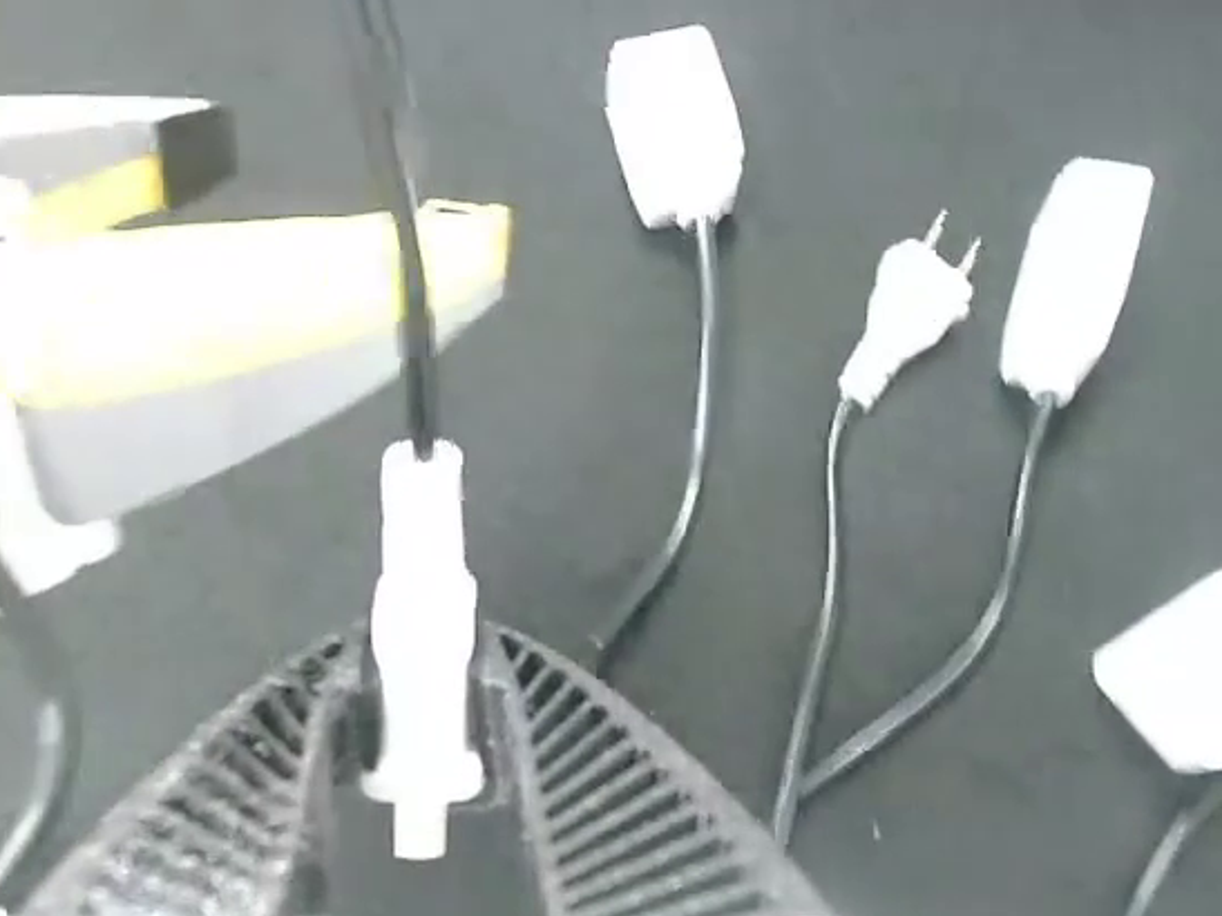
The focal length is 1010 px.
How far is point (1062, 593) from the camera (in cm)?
25.2
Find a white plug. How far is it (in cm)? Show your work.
Pixel: (421, 559)
Edge pixels: (371, 650), (474, 650)
Size in pixels = 474 - 371 = 103 px
Real size ≈ 1.3 cm
Depth = focal length × real size / size in pixels = 1010 × 1.3 / 103 = 12.7 cm
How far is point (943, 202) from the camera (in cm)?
29.9
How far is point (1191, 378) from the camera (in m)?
0.270
